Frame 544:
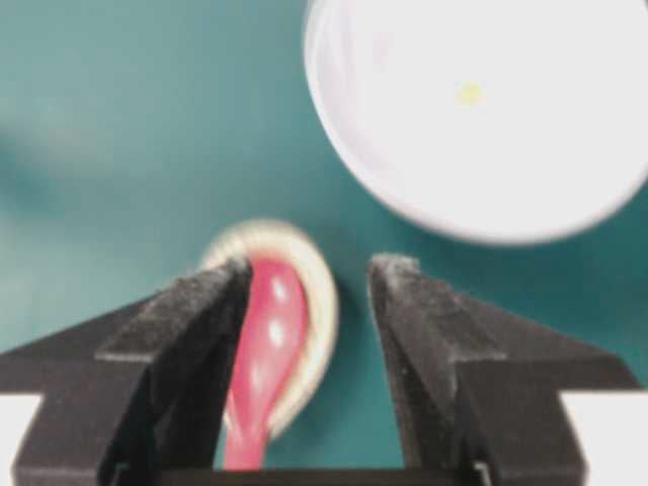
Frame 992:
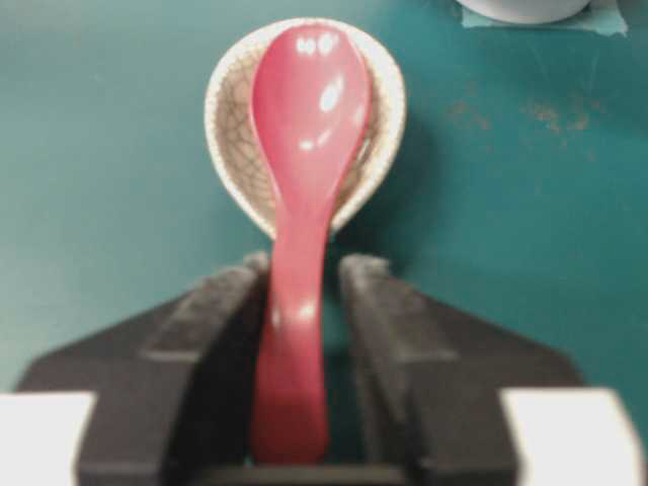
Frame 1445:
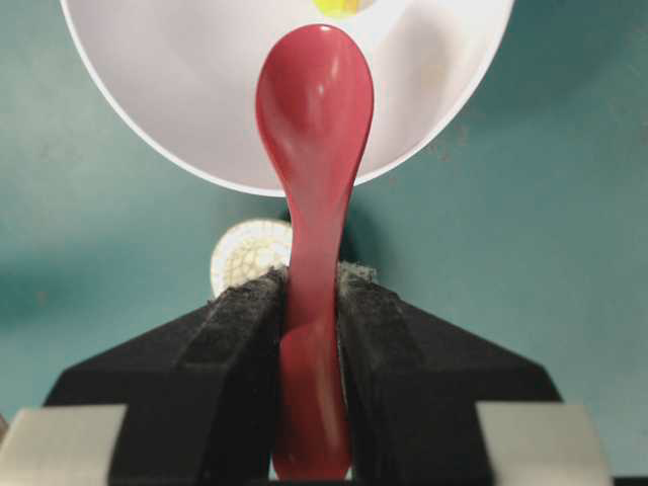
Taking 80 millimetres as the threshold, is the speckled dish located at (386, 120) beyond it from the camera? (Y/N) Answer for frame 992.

Y.

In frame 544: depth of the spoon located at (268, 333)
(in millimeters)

About 290 millimetres.

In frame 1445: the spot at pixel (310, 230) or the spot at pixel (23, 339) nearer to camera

The spot at pixel (310, 230).

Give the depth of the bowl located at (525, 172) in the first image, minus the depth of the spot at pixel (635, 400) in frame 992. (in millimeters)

131 millimetres.

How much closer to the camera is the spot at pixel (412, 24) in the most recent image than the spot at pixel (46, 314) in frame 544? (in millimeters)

90 millimetres.

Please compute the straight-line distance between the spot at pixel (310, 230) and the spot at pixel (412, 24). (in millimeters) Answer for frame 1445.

About 102 millimetres.

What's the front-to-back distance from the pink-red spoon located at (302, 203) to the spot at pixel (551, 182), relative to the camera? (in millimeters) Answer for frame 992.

About 36 millimetres.

